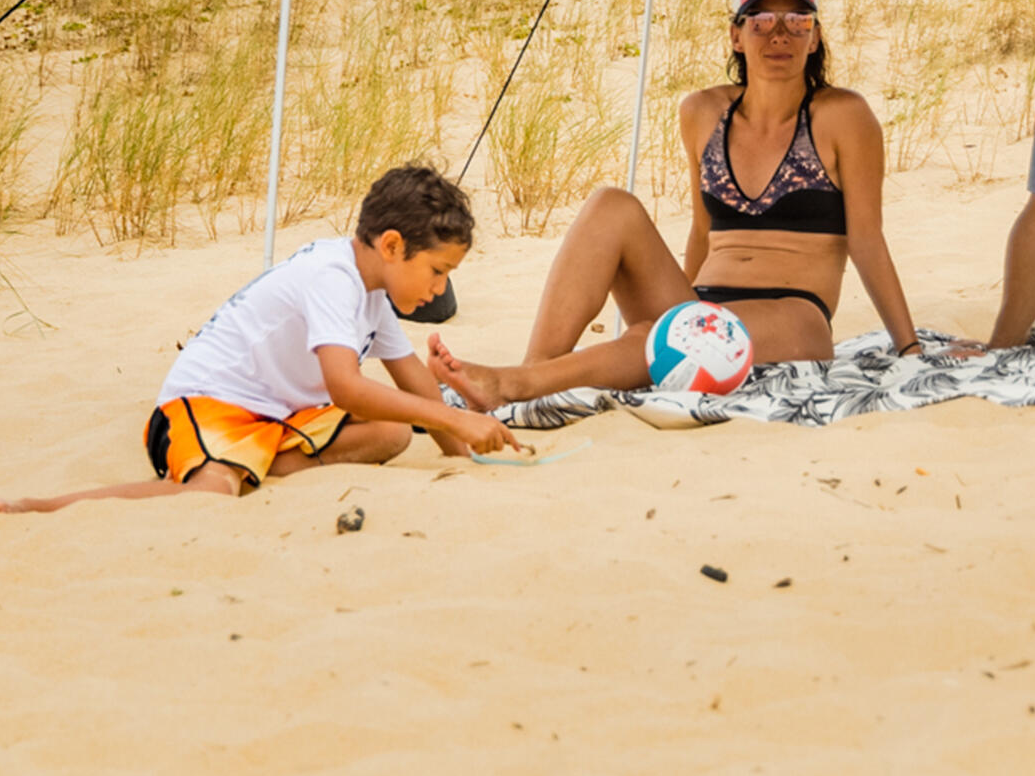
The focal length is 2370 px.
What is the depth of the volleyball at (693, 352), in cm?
618.8
